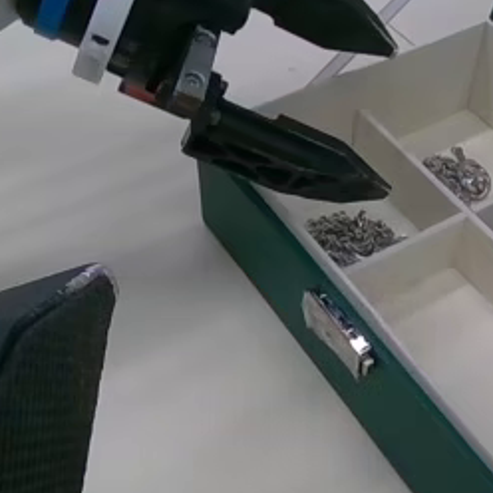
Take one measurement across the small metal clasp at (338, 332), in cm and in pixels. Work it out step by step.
Real size: about 3.7 cm
Endpoints: (303, 294), (371, 369)
Size in pixels = sqrt((371 - 303)^2 + (369 - 294)^2) = 101 px
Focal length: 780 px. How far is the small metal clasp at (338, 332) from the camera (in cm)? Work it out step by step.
Depth = focal length * real size / size in pixels = 780 * 3.7 / 101 = 28.6 cm
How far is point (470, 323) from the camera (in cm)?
33.2
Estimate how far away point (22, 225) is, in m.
0.364
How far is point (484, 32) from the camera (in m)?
0.390
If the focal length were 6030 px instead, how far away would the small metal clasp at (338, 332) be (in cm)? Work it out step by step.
Depth = focal length * real size / size in pixels = 6030 * 3.7 / 101 = 220.9 cm
